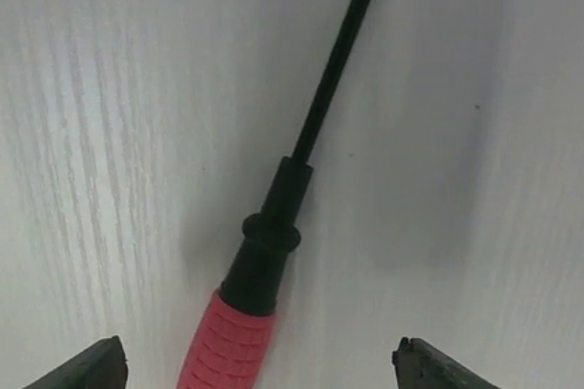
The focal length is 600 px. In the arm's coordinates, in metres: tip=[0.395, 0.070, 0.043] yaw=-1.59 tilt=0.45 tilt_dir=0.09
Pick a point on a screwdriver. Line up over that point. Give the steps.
Screwdriver: at (234, 330)
Going straight down, the gripper lands at: (264, 314)
Offset right in the picture ~ -0.008 m
Offset up in the picture ~ -0.004 m
Picture right, in the arm's axes = (cos(yaw), sin(yaw)) = (cos(-1.59), sin(-1.59)) = (-0.019, -1.000)
Picture up, in the arm's axes = (-sin(yaw), cos(yaw)) = (1.000, -0.019)
Move = offset right * picture right + offset up * picture up = -0.008 * (-0.019, -1.000) + (-0.004) * (1.000, -0.019) = (-0.004, 0.008) m
Target = tip + move = (0.395, 0.070) + (-0.004, 0.008) = (0.391, 0.078) m
Length of the move = sqrt((-0.004)**2 + 0.008**2) = 0.009 m
Lined up to begin with (within 0.02 m)? 0.009 < 0.02, so yes
